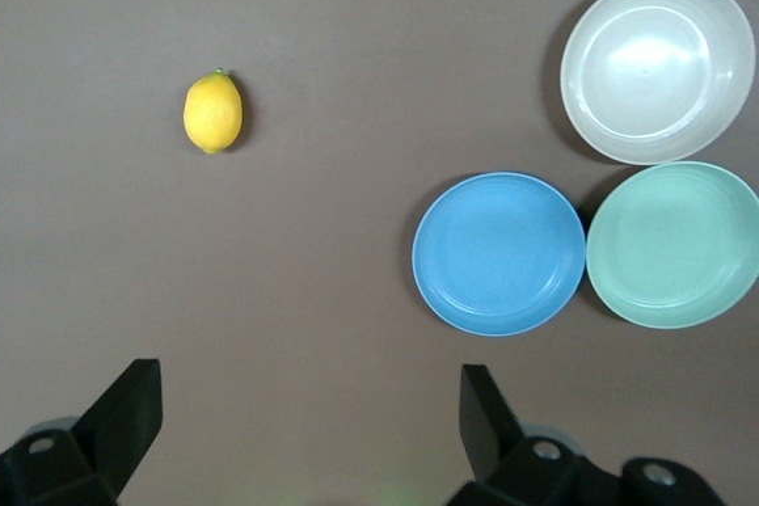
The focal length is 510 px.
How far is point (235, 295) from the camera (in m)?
0.640
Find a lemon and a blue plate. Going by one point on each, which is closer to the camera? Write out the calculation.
Lemon: at (213, 118), depth ≈ 54.0 cm
Blue plate: at (498, 247), depth ≈ 59.8 cm
Compare the depths: 54.0 < 59.8
Answer: lemon
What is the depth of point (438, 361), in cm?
64.0
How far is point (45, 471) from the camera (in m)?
0.095
